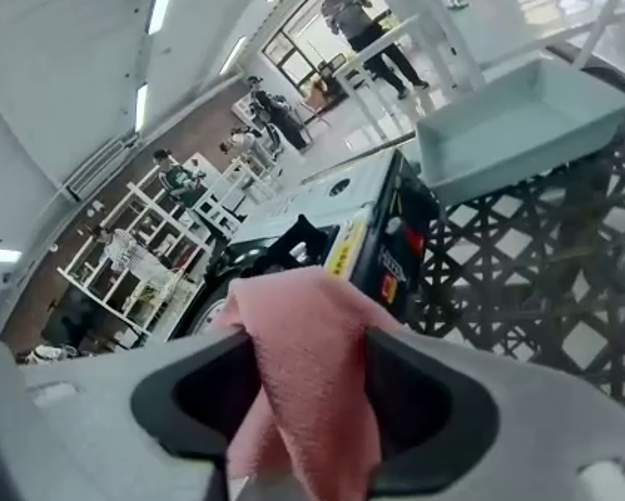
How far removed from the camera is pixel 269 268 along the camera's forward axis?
0.551 ft

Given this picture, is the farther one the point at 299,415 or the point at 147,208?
the point at 147,208

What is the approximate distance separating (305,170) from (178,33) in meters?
2.957

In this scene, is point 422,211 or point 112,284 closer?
point 422,211

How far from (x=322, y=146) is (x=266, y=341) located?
3484 mm

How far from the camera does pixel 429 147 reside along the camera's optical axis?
23.3 centimetres

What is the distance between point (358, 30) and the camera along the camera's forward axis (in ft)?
4.791

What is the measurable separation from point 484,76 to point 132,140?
5.327m

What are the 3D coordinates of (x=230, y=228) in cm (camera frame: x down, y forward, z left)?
(-31.7, 323.9, 123.5)

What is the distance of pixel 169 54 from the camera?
7.775ft

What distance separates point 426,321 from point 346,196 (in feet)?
0.391

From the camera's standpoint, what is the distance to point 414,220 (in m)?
0.163

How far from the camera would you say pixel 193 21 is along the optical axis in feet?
6.767

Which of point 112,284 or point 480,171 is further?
point 112,284

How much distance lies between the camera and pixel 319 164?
2766 millimetres

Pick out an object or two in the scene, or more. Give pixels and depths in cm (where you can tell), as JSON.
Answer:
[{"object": "cloth", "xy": [312, 384], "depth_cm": 8.8}, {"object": "pale tray", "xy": [517, 130]}, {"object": "stove", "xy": [312, 234], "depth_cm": 15.9}]

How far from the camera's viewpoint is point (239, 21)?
281.2 centimetres

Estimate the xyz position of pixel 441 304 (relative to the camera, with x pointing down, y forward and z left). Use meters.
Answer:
(0.044, 0.162, -0.101)
